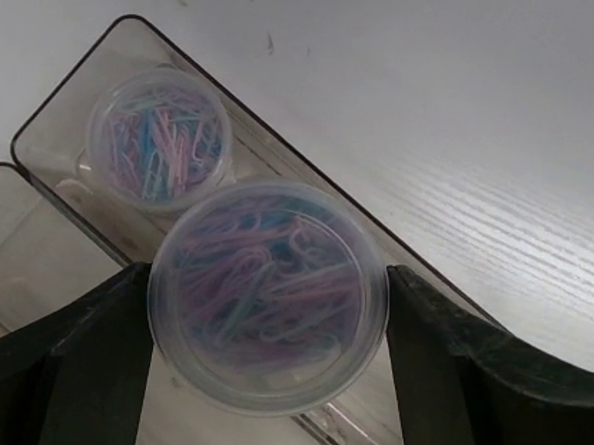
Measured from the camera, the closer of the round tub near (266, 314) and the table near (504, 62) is the round tub.
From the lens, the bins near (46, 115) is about 227 millimeters away.
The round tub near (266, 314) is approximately 58 millimeters in width.
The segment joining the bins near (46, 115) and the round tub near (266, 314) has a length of 146 millimeters.
